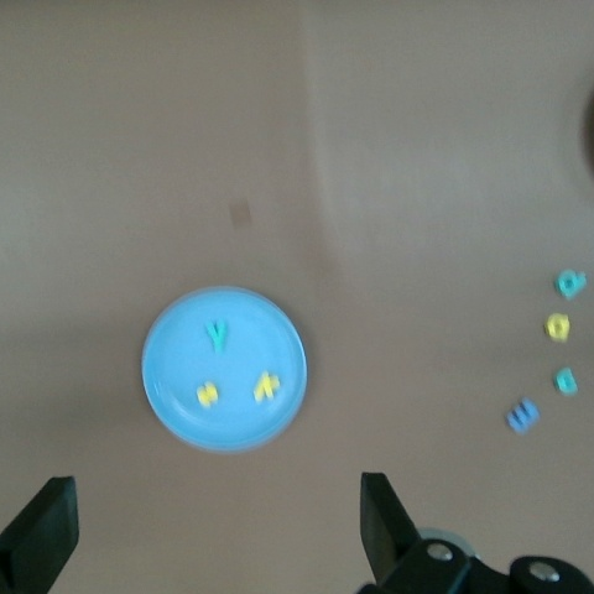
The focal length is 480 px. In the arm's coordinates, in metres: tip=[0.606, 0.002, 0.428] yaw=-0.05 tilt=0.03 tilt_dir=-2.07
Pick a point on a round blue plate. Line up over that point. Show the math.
Round blue plate: pixel (224, 339)
Going straight down, the gripper lands at: (247, 314)
Offset right in the image ~ -0.029 m
Offset up in the image ~ -0.032 m
Image right, in the arm's axes = (cos(yaw), sin(yaw)) = (cos(-0.05), sin(-0.05)) = (0.999, -0.050)
Image up, in the arm's axes = (-sin(yaw), cos(yaw)) = (0.050, 0.999)
Move = offset right * image right + offset up * image up = -0.029 * (0.999, -0.050) + (-0.032) * (0.050, 0.999) = (-0.031, -0.031) m
Target = tip + move = (0.606, 0.002) + (-0.031, -0.031) = (0.575, -0.029) m
Distance to move = sqrt((-0.031)**2 + (-0.031)**2) = 0.044 m
Already lined up (within 0.02 m)? 0.044 >= 0.02, so no
